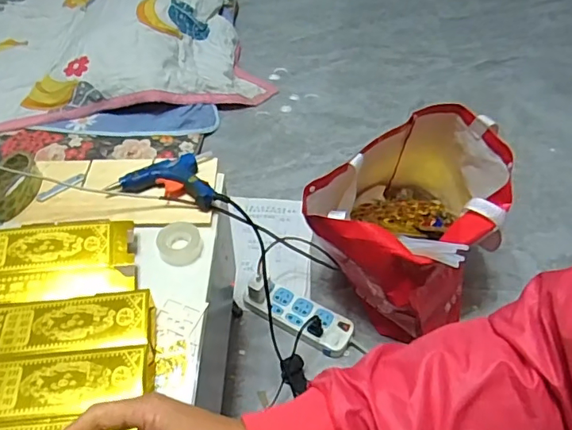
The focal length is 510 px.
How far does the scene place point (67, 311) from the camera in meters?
0.514

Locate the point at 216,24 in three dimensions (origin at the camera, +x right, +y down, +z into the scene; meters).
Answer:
(-0.202, -0.538, 1.411)

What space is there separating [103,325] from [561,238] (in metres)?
0.977

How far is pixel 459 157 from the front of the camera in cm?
93.1

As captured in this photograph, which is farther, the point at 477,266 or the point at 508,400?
the point at 477,266

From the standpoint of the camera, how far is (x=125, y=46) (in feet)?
4.066

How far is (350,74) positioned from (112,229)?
39.84 inches

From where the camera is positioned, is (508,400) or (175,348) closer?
(508,400)

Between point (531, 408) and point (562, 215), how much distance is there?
93.3 cm

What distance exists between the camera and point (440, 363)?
363 millimetres

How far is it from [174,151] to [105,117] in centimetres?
22.1

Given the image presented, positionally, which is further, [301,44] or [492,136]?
[301,44]

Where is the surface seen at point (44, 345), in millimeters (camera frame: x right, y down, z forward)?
(-247, 133, 490)

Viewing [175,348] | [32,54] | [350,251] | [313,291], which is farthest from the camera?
[32,54]

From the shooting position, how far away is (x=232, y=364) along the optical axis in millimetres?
919

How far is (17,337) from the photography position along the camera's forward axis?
0.494 metres

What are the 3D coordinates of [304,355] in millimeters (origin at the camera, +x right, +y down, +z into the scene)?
(28, 256, 943)

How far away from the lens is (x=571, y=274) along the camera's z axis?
0.348m

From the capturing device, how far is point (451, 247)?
2.469ft

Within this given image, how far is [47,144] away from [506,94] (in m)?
1.175

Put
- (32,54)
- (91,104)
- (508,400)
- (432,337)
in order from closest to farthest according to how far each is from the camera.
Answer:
(508,400)
(432,337)
(91,104)
(32,54)

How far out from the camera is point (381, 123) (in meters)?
1.332

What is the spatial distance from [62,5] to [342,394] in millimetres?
1572
